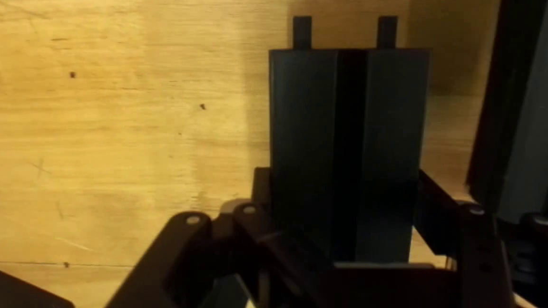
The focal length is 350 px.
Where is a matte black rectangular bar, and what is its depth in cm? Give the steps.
Pixel: (399, 67)
Edges: (363, 153), (420, 157)
Apparent span = √((420 - 363)² + (157 - 153)²) = 57 px
Actual span ≈ 2.6 cm
Distance = focal length × actual span / apparent span = 350 × 2.6 / 57 = 16.0 cm
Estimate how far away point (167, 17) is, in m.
0.23
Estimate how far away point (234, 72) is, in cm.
24.0
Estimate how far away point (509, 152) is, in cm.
20.2
